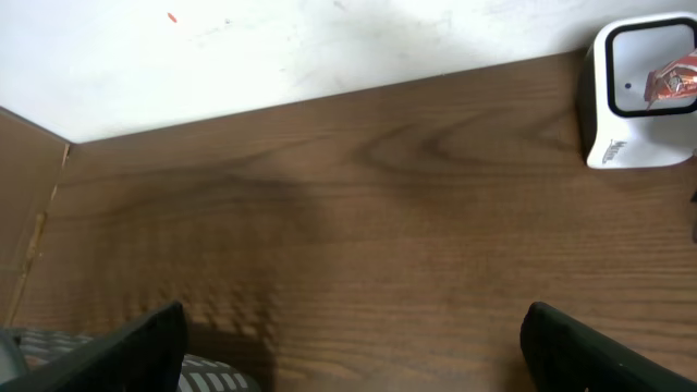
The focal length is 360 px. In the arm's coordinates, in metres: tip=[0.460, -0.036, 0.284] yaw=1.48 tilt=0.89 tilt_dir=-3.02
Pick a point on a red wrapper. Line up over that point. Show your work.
Red wrapper: at (671, 81)
Where the gripper would land: (420, 341)
Error right in the image ≈ 0.228 m
Error up in the image ≈ 0.200 m
Image right, in the arm's axes = (cos(yaw), sin(yaw)) = (cos(1.48), sin(1.48)) = (0.091, 0.996)
Image up, in the arm's axes = (-sin(yaw), cos(yaw)) = (-0.996, 0.091)
Move = error right * image right + error up * image up = 0.228 * (0.091, 0.996) + 0.200 * (-0.996, 0.091) = (-0.178, 0.245) m
Target = tip + move = (0.460, -0.036) + (-0.178, 0.245) = (0.282, 0.209) m
Distance to move = sqrt((-0.178)^2 + 0.245^2) = 0.303 m
Lined up already (within 0.02 m)? 0.303 >= 0.02, so no
